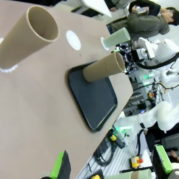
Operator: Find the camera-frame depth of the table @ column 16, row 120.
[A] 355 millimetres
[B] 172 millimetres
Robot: [A] 355 millimetres
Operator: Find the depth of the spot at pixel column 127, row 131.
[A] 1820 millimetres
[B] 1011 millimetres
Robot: [B] 1011 millimetres
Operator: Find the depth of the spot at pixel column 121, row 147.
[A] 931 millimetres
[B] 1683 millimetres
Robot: [A] 931 millimetres
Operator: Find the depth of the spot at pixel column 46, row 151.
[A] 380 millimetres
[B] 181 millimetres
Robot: [A] 380 millimetres
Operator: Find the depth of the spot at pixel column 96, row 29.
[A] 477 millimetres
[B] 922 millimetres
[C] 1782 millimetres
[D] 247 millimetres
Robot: [B] 922 millimetres
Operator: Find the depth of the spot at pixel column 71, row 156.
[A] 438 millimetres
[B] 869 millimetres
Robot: [A] 438 millimetres
